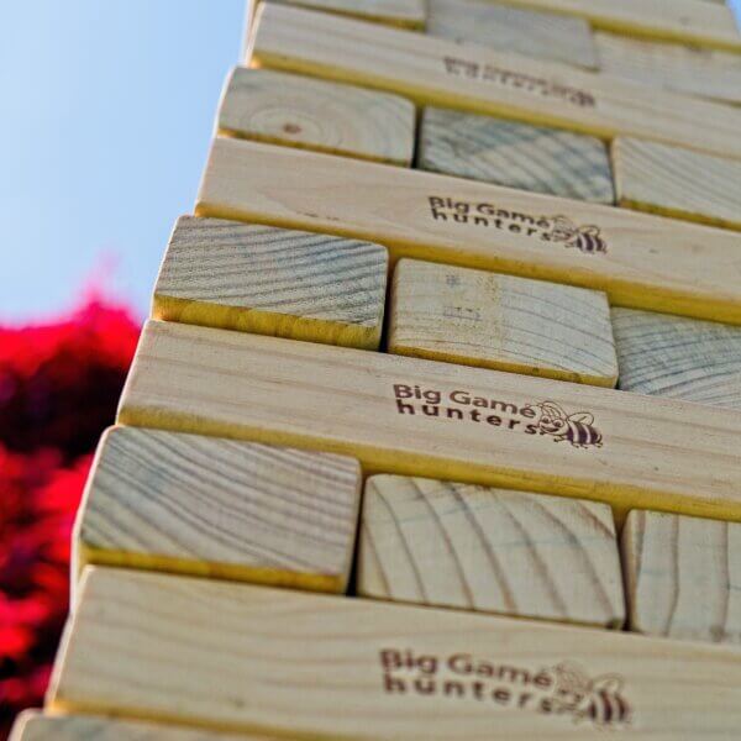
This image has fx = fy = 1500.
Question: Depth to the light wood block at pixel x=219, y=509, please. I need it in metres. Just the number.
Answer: 0.321

